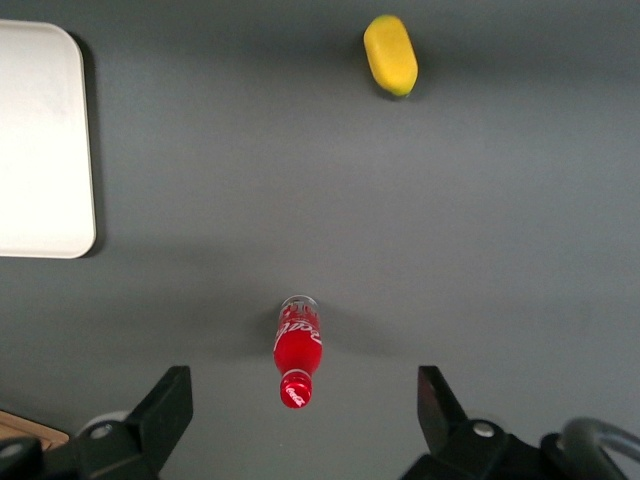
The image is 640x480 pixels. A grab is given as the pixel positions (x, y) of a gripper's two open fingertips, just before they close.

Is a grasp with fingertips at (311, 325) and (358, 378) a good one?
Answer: No

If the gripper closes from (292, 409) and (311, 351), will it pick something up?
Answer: Yes

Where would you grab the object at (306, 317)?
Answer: [[270, 369], [322, 369]]

